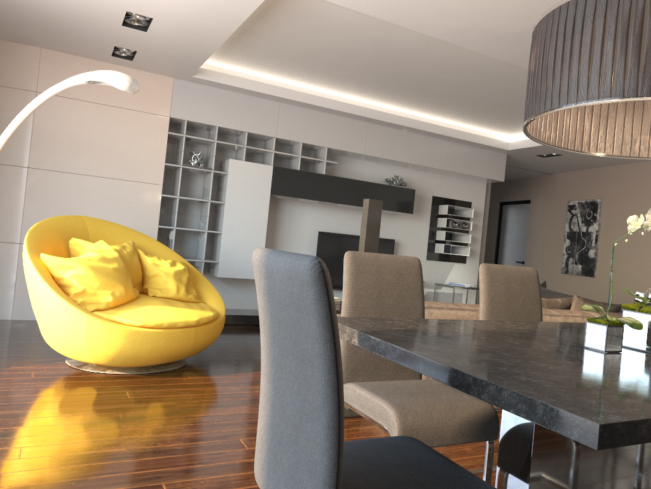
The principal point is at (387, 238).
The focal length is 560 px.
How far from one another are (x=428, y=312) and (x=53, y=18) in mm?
3671

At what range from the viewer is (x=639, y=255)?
7.54 metres

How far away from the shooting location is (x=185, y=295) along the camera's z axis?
427cm

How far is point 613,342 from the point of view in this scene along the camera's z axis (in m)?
1.58

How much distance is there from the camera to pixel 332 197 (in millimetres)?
6658

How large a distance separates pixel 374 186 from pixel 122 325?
3.98 meters

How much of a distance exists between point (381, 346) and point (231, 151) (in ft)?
17.8

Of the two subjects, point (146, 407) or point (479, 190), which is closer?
point (146, 407)

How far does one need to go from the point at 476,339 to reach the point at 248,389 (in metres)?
2.41

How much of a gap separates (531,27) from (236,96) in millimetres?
3532

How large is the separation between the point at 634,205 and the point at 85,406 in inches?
276

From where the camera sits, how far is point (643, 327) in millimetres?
1665

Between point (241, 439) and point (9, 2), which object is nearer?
point (241, 439)

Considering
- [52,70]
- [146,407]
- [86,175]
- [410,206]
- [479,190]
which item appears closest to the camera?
[146,407]

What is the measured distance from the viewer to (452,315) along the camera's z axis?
3.47m

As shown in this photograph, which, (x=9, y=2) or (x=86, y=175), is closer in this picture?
(x=9, y=2)

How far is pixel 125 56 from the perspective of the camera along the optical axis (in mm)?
5232

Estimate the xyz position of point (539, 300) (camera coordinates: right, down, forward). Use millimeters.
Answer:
(741, 301, 2719)

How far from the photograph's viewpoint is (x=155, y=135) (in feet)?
18.5

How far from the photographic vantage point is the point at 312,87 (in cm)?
625

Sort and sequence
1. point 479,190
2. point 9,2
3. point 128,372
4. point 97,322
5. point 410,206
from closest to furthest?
point 97,322 < point 128,372 < point 9,2 < point 410,206 < point 479,190

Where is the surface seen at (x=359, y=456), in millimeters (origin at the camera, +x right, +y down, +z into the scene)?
(-66, 520, 1339)

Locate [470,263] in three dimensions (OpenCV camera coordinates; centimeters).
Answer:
(124, 37, 825)
